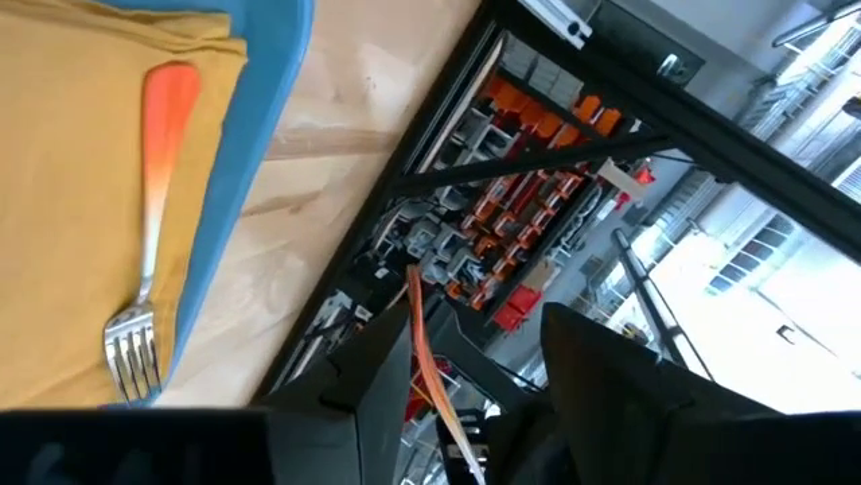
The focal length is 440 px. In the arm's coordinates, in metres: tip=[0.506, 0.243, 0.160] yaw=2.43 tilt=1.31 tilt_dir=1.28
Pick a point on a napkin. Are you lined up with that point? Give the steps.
Napkin: at (82, 49)
Going straight down, the gripper lands at: (28, 23)
Offset right in the picture ~ 0.002 m
Offset up in the picture ~ -0.016 m
Picture right, in the arm's axes = (cos(yaw), sin(yaw)) = (cos(2.43), sin(2.43)) = (-0.757, 0.653)
Picture up, in the arm's axes = (-sin(yaw), cos(yaw)) = (-0.653, -0.757)
Move = offset right * picture right + offset up * picture up = 0.002 * (-0.757, 0.653) + (-0.016) * (-0.653, -0.757) = (0.009, 0.013) m
New position = tip + move = (0.506, 0.243) + (0.009, 0.013) = (0.515, 0.256) m
Distance to move = sqrt(0.009**2 + 0.013**2) = 0.016 m
Lined up (within 0.02 m)? 0.016 < 0.02, so yes
